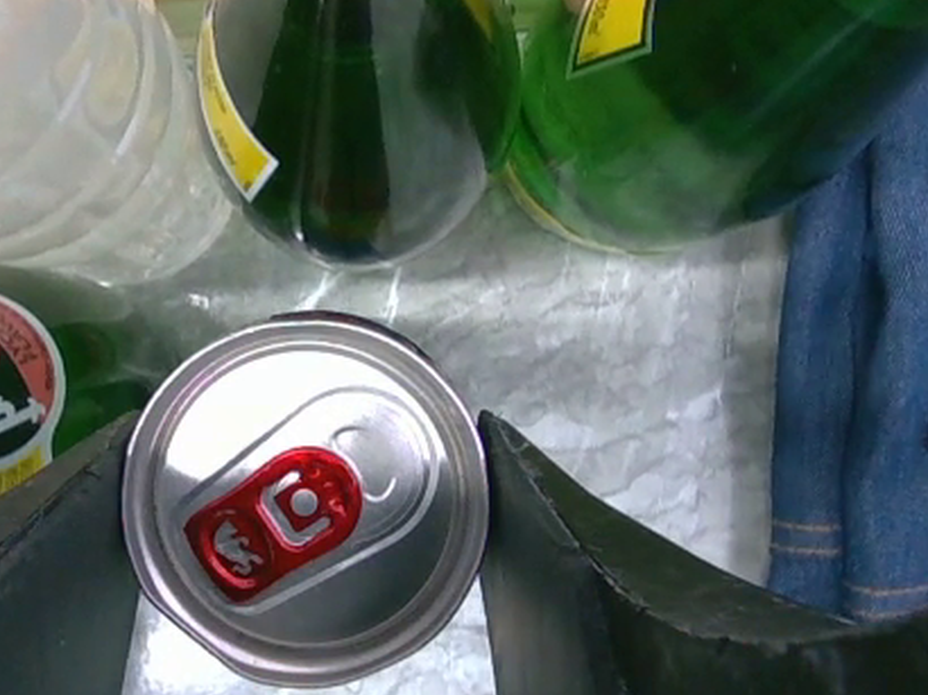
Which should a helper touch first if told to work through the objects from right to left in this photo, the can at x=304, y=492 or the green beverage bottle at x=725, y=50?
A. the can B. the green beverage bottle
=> B
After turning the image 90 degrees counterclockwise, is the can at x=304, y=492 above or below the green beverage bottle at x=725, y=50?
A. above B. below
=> B
